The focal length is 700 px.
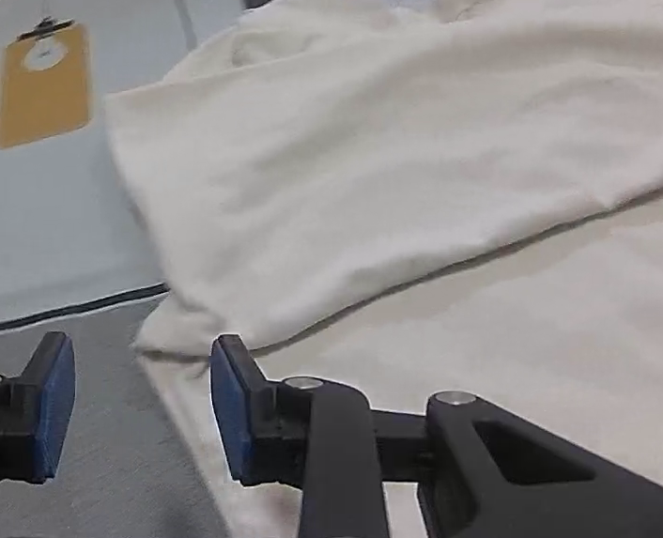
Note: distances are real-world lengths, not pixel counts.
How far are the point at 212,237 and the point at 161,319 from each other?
0.160ft

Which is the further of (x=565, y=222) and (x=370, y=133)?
(x=370, y=133)

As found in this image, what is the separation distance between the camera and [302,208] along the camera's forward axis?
0.323 meters

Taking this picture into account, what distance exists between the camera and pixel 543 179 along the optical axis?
0.319 metres

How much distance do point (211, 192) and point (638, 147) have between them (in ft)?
0.709

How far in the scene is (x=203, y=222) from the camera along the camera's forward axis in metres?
0.319

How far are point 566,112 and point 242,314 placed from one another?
201mm

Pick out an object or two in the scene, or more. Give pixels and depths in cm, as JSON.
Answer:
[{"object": "shirt", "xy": [491, 135], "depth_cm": 33.9}, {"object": "bed", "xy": [120, 448], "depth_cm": 25.9}]

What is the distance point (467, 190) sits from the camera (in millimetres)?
318

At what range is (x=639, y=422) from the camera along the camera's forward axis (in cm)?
25.0

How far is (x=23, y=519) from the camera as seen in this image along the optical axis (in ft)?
0.787

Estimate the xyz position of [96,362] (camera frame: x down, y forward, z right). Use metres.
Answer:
(0.041, 0.282, -0.097)

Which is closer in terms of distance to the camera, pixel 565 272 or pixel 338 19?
pixel 565 272

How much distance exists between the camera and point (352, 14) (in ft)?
1.318

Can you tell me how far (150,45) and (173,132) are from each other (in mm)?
96

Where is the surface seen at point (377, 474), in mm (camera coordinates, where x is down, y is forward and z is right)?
(25, 84, 7)

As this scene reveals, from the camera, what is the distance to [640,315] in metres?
0.276

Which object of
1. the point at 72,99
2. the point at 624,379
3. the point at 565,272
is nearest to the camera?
the point at 624,379
